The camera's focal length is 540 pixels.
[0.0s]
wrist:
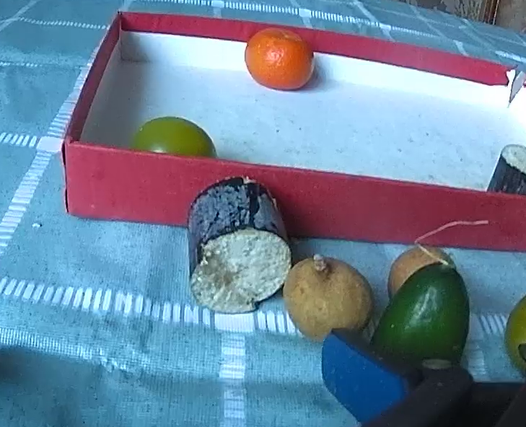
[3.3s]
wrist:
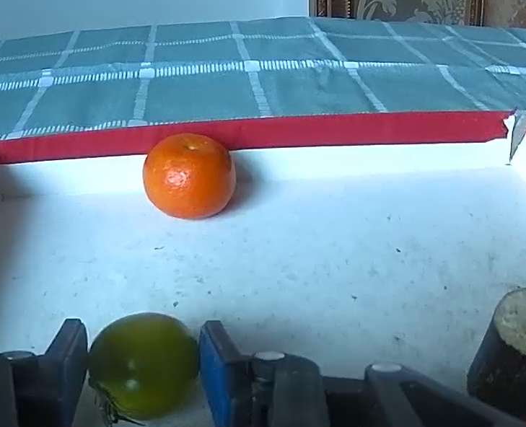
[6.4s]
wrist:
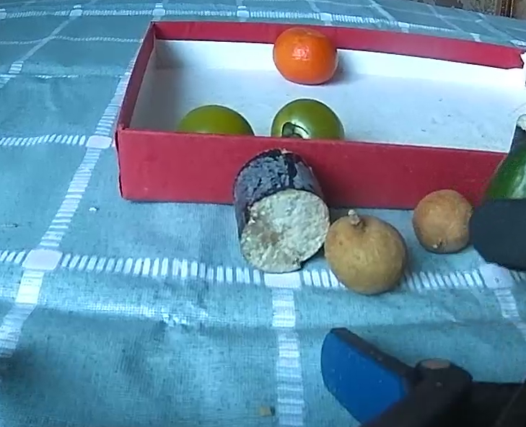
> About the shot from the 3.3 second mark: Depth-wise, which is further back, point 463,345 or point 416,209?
point 416,209
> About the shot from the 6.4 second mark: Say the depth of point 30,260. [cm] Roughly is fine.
19 cm
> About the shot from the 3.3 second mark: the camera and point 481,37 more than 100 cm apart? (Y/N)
N
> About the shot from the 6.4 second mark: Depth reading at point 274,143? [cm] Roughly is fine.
21 cm
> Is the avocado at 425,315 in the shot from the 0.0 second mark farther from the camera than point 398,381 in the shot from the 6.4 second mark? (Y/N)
Y
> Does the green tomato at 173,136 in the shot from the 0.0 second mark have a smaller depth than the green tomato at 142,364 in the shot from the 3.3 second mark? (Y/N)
N
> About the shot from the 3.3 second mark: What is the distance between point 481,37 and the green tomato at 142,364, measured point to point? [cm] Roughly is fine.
59 cm
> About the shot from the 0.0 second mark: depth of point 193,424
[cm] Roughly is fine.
14 cm
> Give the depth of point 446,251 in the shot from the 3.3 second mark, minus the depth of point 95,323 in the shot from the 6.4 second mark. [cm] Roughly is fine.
8 cm
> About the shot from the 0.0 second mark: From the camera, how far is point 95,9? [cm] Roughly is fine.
46 cm
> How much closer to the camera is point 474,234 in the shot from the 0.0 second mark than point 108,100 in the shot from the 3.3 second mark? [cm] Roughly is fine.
17 cm
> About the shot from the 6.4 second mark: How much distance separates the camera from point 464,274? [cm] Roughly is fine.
21 cm
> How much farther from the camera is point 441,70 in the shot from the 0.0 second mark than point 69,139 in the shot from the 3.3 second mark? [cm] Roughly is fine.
12 cm
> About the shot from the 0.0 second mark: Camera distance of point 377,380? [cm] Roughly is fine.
11 cm
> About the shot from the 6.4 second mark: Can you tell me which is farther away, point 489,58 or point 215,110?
point 489,58
